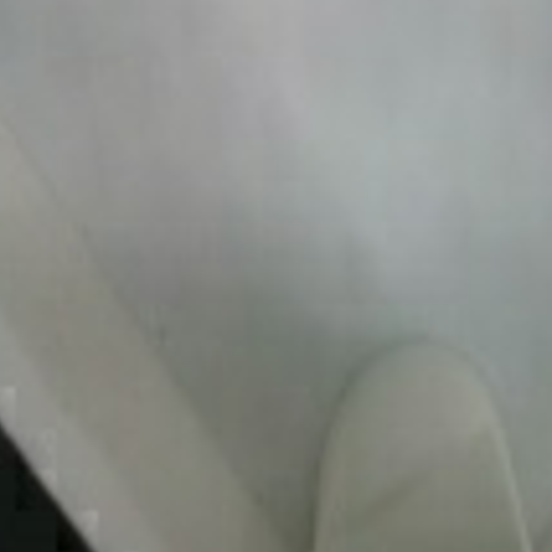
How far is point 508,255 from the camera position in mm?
127

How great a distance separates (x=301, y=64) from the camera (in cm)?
12.4

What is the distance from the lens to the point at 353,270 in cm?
13.0

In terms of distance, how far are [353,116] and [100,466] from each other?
1.84 inches

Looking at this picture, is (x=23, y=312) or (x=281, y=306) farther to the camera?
(x=281, y=306)

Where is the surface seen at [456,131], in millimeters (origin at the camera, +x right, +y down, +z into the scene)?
(28, -13, 124)

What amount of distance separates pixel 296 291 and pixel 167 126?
0.024m

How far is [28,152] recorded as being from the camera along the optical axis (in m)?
0.130

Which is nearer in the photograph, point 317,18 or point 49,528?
point 317,18

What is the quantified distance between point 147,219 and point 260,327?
0.020 metres

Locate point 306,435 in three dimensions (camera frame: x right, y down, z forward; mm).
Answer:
(5, 15, 135)

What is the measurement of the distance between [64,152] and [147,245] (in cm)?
1.4

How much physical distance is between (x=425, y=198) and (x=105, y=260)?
0.164 feet

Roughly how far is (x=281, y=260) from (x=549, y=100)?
4.4 cm

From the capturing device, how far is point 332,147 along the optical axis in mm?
126

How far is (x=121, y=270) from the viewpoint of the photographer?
132 millimetres

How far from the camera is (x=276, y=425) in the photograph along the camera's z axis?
135 mm

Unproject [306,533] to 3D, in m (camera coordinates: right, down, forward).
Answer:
(0.005, 0.025, 0.138)

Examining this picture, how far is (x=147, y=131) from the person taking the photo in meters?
0.128

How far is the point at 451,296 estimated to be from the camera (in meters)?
0.129
